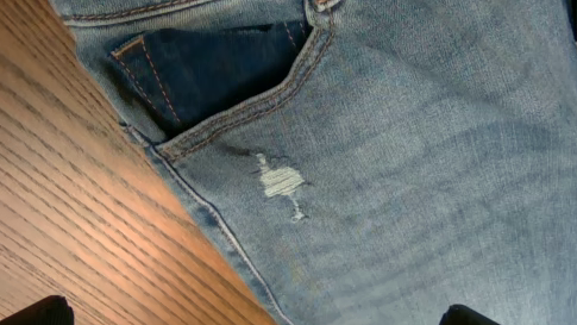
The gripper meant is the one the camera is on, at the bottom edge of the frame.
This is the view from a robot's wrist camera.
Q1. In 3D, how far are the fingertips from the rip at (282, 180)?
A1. It measures 10.7 cm.

